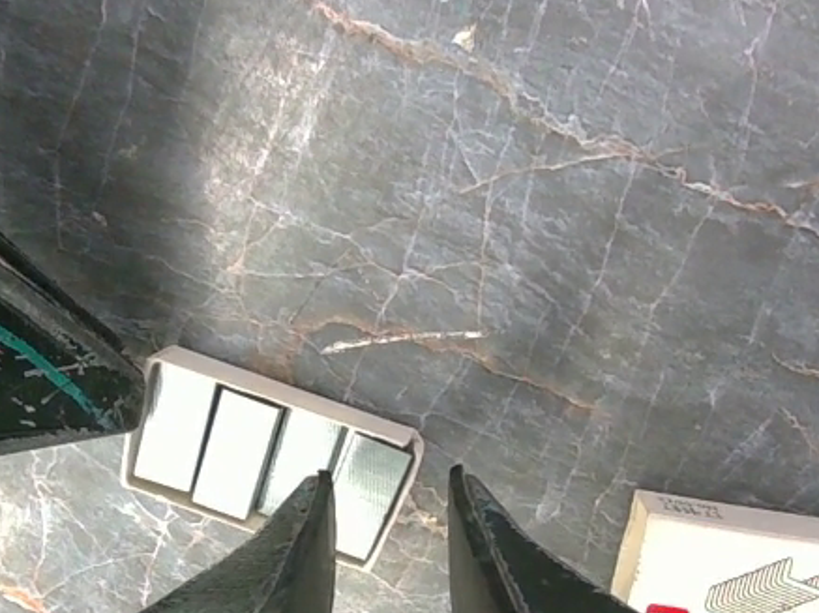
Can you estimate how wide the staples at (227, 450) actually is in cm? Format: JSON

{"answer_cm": 1.4}

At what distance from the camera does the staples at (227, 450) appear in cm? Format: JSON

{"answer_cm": 17.2}

